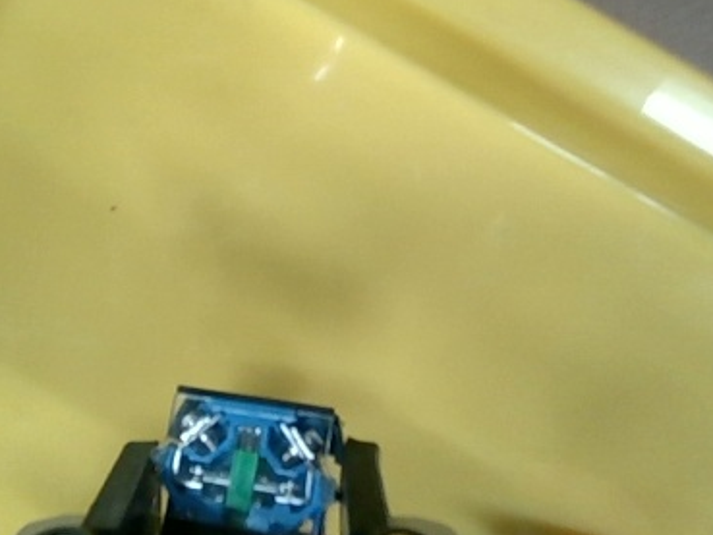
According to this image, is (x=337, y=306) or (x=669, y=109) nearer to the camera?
(x=669, y=109)

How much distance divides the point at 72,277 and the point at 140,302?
18 mm

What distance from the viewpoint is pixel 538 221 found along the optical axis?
0.565 ft

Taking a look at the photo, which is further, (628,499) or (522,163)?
(628,499)

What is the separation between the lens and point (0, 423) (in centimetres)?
19.3

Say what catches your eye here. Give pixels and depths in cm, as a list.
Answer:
- blue terminal block (244, 449): 14.8 cm
- tray floor (259, 132): 16.6 cm

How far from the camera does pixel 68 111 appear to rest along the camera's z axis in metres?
0.165

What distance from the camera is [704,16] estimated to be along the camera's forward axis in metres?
0.156

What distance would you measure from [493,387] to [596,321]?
0.094ft

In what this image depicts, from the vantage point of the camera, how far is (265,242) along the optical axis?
0.175 m

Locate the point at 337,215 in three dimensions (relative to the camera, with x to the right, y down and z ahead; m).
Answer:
(-0.005, -0.012, 0.173)

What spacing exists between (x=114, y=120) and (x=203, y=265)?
40 millimetres

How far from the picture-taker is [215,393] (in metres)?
0.155

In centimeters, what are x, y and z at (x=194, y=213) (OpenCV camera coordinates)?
(-3.8, -1.3, 17.3)

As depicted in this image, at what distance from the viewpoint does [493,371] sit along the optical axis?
7.30 inches

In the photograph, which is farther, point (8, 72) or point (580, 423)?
point (580, 423)

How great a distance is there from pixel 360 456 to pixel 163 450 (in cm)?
3.9

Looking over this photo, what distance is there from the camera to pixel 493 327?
0.181m
